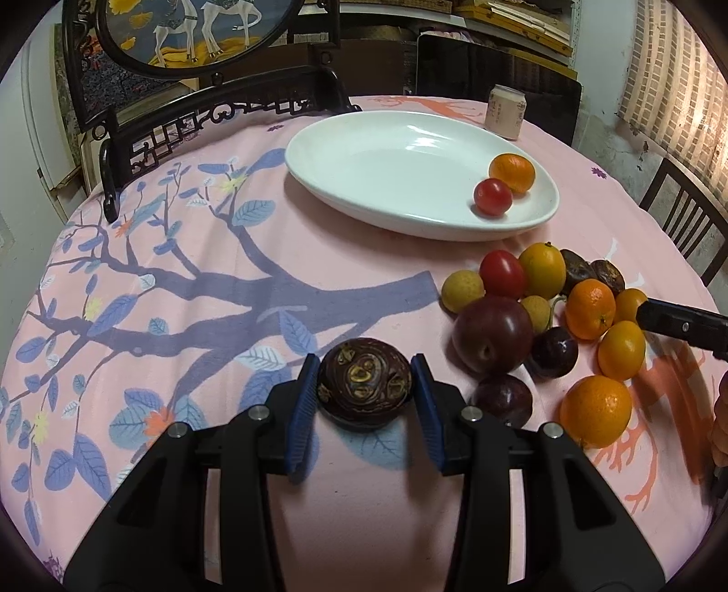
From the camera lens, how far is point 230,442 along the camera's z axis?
0.203ft

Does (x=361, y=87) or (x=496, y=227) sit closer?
(x=496, y=227)

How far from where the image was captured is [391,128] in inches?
12.16

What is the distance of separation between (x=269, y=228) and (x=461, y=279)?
13.8cm

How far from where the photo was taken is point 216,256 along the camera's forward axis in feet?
0.58

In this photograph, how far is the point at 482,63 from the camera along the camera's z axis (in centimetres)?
158.6

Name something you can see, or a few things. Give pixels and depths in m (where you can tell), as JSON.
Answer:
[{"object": "big plum", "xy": [492, 334], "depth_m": 0.112}, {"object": "white plate", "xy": [364, 178], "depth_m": 0.238}, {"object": "pink tablecloth", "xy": [228, 255], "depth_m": 0.177}, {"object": "dark brown water chestnut", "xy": [364, 388]}]

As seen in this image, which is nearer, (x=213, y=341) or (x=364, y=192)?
(x=213, y=341)

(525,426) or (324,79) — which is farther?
(324,79)

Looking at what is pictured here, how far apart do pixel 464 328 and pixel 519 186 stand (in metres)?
0.17

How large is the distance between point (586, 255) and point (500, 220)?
0.10 m

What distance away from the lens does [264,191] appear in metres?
0.23

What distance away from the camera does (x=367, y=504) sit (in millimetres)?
91

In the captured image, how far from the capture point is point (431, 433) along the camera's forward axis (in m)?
0.08

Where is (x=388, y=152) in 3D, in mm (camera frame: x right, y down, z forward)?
(26, -148, 280)

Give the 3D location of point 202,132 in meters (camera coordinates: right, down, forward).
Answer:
(-0.237, -0.229, 0.313)

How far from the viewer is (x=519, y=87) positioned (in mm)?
1325

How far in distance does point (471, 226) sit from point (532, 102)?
6.237 ft
